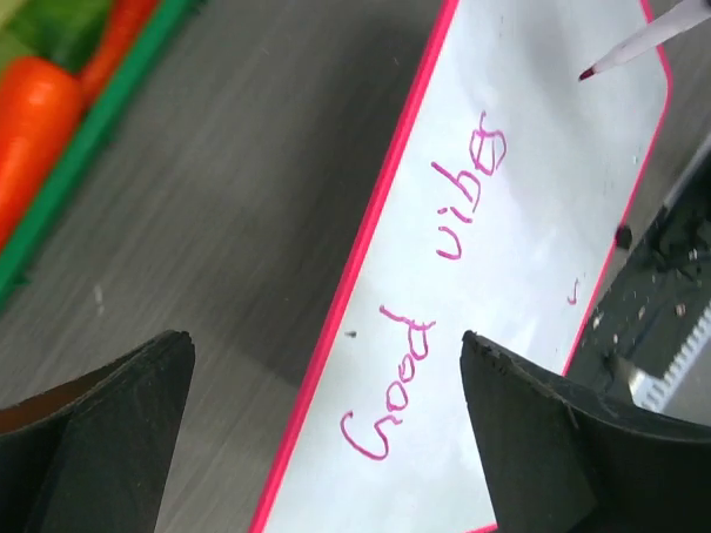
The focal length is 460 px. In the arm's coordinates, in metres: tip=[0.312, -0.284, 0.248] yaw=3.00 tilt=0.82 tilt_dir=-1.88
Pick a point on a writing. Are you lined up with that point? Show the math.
Writing: pixel (413, 341)
Going straight down, the gripper lands at: (277, 286)
Gap right in the picture ≈ 0.062 m
Gap up in the picture ≈ -0.019 m
Picture right, in the arm's axes = (cos(yaw), sin(yaw)) = (cos(3.00), sin(3.00)) = (-0.990, 0.141)
Picture up, in the arm's axes = (-sin(yaw), cos(yaw)) = (-0.141, -0.990)
Move = gap right × picture right + gap up × picture up = 0.062 × (-0.990, 0.141) + (-0.019) × (-0.141, -0.990) = (-0.059, 0.028) m
New position = tip + move = (0.312, -0.284) + (-0.059, 0.028) = (0.253, -0.256) m
Length of the move = √((-0.059)² + 0.028²) = 0.065 m
Lined up (within 0.02 m)? 0.065 ≥ 0.02, so no
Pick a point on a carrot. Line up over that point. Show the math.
Carrot: pixel (12, 153)
Going straight down, the gripper lands at: (277, 286)
Gap right in the picture ≈ -0.160 m
Gap up in the picture ≈ 0.086 m
Picture right, in the arm's axes = (cos(yaw), sin(yaw)) = (cos(3.00), sin(3.00)) = (-0.990, 0.141)
Picture up, in the arm's axes = (-sin(yaw), cos(yaw)) = (-0.141, -0.990)
Move = gap right × picture right + gap up × picture up = -0.160 × (-0.990, 0.141) + 0.086 × (-0.141, -0.990) = (0.146, -0.108) m
New position = tip + move = (0.312, -0.284) + (0.146, -0.108) = (0.458, -0.392) m
Length of the move = √(0.146² + (-0.108)²) = 0.182 m
Already lined up (within 0.02 m)? 0.182 ≥ 0.02, so no
